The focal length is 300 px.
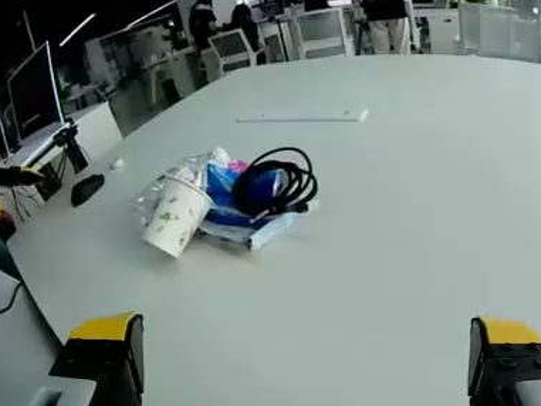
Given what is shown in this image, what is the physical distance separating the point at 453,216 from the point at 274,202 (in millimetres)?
200

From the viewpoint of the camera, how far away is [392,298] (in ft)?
0.775

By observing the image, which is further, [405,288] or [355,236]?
[355,236]

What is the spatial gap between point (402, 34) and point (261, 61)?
163.6cm

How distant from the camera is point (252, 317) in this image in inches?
10.34

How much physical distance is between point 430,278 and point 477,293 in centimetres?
4.7

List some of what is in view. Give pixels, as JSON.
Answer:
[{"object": "black cable", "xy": [283, 179]}]

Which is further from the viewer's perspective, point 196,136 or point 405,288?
point 196,136

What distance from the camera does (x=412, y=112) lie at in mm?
503

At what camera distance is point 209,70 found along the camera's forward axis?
3300 mm

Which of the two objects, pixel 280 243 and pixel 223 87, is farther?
pixel 223 87

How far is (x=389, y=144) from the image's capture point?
0.436m

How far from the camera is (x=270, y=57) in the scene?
11.269 feet

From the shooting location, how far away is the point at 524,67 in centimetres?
60.4

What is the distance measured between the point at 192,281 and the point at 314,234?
146mm

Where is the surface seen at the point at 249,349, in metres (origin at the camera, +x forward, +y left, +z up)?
(0.236, 0.020, -0.127)

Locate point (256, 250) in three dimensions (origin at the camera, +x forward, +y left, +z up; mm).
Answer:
(333, 16, -53)

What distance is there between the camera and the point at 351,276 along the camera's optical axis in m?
0.270
